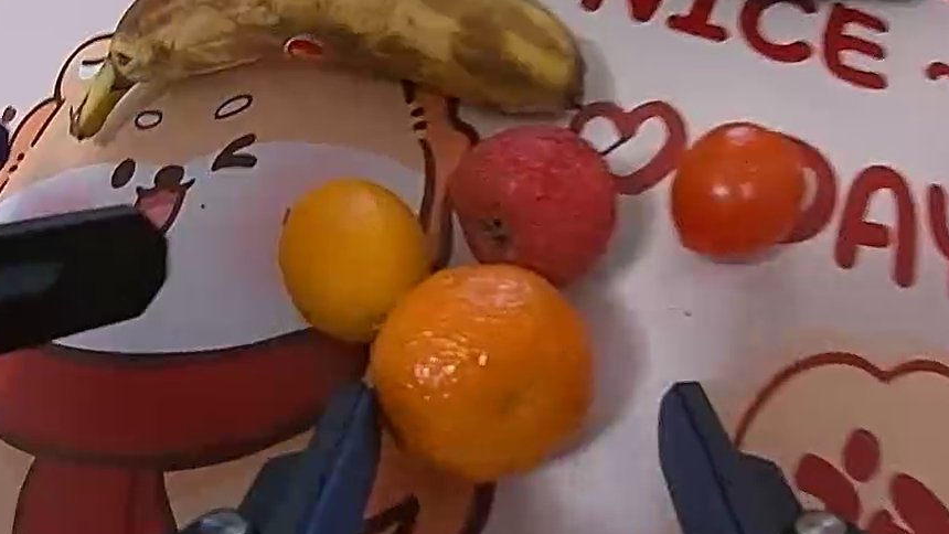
The breadth of the mandarin at (481,370) is about 1.5 inches.
The 3D distance between the mandarin at (481,370) and the red lychee at (534,204) comes to 1.4 inches.
